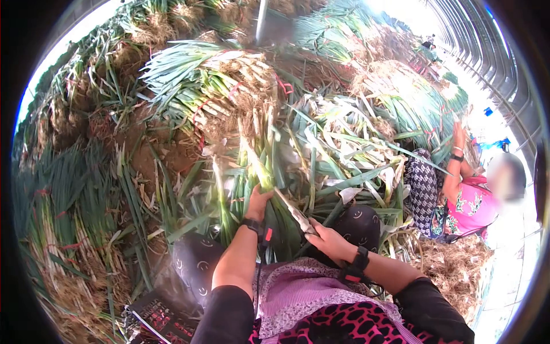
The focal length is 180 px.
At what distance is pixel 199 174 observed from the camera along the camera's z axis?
0.811 metres

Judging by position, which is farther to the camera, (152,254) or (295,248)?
(152,254)

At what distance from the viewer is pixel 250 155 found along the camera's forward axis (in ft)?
2.107

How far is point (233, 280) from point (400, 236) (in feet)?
3.680

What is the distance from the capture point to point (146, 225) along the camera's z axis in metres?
0.671

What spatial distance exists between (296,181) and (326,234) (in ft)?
0.986

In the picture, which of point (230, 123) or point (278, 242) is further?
point (230, 123)

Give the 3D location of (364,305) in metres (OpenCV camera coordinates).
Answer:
(0.150, 0.219, 0.233)

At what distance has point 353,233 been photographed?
43.8 cm

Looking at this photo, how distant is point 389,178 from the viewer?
0.578 m

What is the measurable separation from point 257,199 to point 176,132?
753mm

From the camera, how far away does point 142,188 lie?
0.710m

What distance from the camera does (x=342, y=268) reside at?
14.69 inches

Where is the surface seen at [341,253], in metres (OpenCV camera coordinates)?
(0.140, 0.164, 0.368)

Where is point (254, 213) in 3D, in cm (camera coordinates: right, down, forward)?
(-7.5, 8.6, 48.3)

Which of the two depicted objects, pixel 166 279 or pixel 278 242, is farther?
pixel 166 279

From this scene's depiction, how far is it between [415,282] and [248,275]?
1.240ft

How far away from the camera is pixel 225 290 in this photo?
267 millimetres

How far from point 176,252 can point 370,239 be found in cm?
49.5

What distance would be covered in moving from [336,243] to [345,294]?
0.530ft

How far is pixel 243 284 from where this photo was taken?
30.4cm
